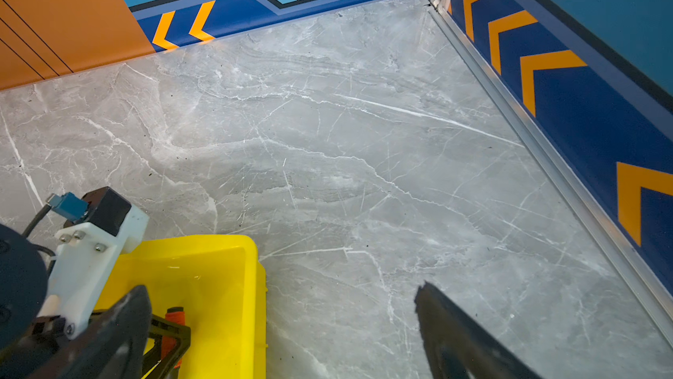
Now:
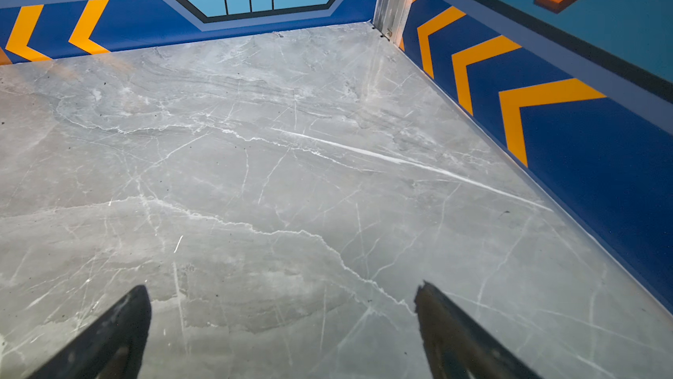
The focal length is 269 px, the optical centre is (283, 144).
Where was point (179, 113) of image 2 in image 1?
[272, 85]
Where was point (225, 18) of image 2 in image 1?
[295, 3]
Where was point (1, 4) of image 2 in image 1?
[151, 13]
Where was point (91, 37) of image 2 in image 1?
[203, 29]
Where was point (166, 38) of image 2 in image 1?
[252, 24]
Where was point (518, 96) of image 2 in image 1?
[532, 61]
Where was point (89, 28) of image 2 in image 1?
[202, 23]
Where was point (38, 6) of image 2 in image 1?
[172, 12]
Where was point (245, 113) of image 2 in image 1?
[316, 83]
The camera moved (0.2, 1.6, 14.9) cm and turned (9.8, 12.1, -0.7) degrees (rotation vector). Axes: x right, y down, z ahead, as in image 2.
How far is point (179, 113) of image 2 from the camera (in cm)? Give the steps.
In image 1: (272, 85)
Lens distortion: small
Without the rotation = (272, 85) rotated by (-9.8, -12.1, 0.7) degrees = (215, 131)
Shift in x = 215 − 179 = 36 px
Pixels from centre = 215 − 283 = -68 px
Depth = (focal length × move right − pixels from centre × move ahead) / shift = (269 × 0.2 − (-68) × 14.9) / 36 = (53.8 − (-1013.2)) / 36 = 1067 / 36 = 29.6 cm
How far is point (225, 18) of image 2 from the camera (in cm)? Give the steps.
In image 1: (295, 3)
Lens distortion: small, but non-square pixels can throw off triangulation
Depth by eye ≈ 42.4 cm
